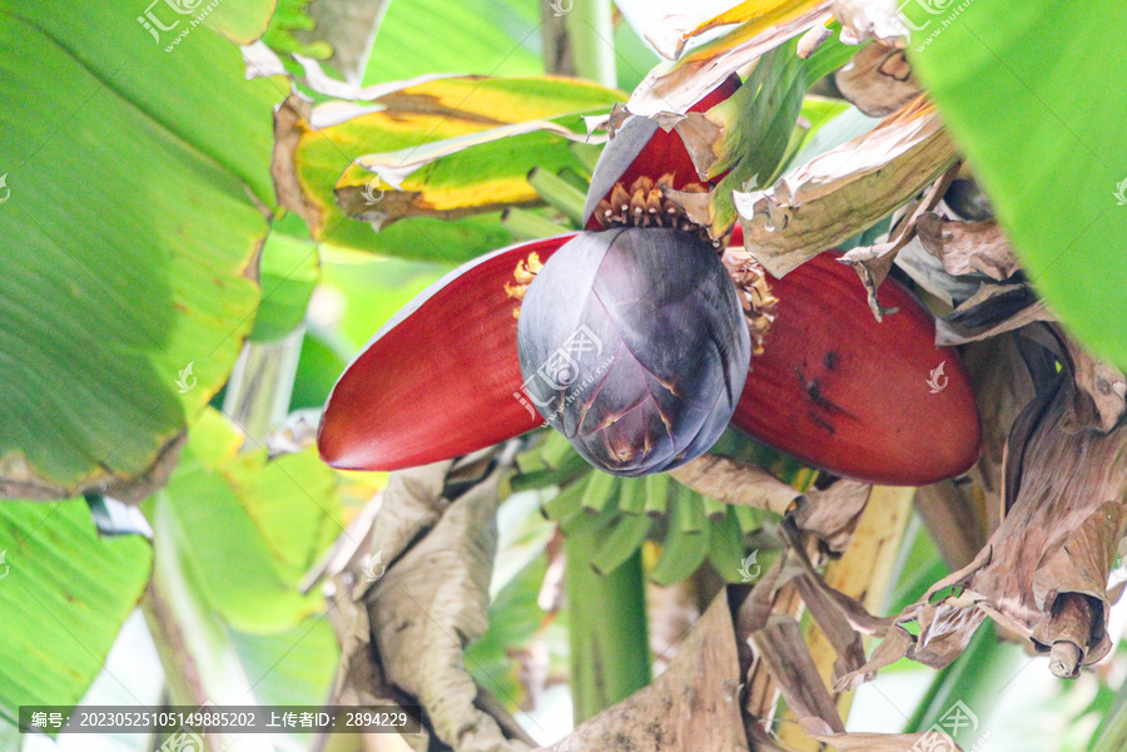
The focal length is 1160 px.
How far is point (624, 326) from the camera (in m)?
0.610
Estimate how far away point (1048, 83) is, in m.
0.479
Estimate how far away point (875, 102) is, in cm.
62.8
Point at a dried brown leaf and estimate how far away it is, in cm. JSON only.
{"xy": [844, 191], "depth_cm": 55.8}
